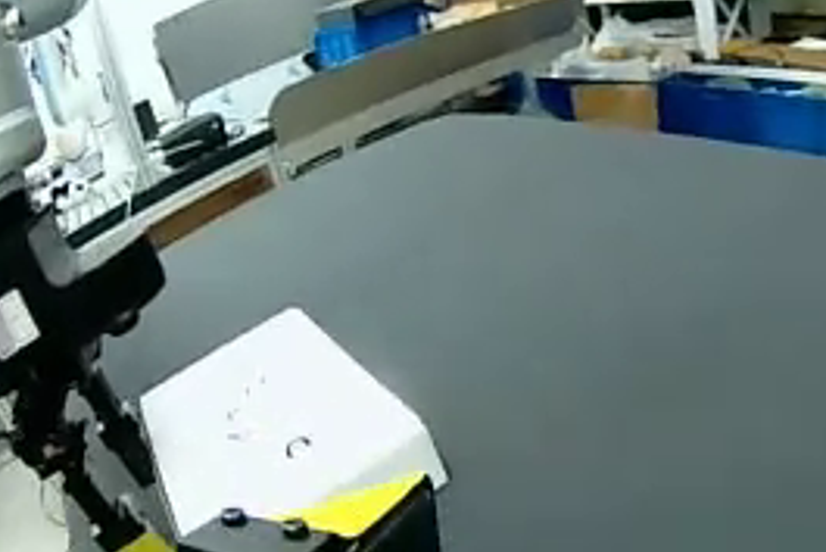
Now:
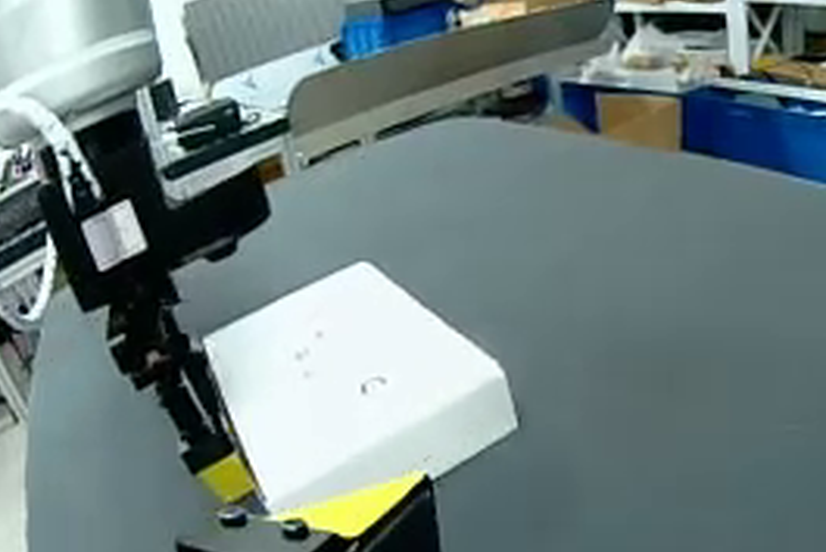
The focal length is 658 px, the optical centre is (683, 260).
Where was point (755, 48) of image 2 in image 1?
[724, 32]
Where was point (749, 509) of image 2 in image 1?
[799, 444]
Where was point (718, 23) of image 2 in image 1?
[685, 10]
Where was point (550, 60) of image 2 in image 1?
[522, 57]
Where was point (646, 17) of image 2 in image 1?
[613, 8]
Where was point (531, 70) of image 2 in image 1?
[504, 68]
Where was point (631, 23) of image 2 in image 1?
[598, 15]
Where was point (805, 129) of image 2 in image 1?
[780, 108]
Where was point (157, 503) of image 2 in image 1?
hidden
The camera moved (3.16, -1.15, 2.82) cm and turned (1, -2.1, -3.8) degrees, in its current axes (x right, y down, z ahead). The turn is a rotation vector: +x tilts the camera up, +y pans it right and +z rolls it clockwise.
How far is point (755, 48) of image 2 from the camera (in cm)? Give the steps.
Match in image 1: (724, 32)
Lens distortion: too large to triangulate
Estimated depth ≈ 315.4 cm
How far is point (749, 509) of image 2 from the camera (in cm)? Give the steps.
Match in image 1: (799, 444)
Lens distortion: too large to triangulate
Estimated depth ≈ 27.5 cm
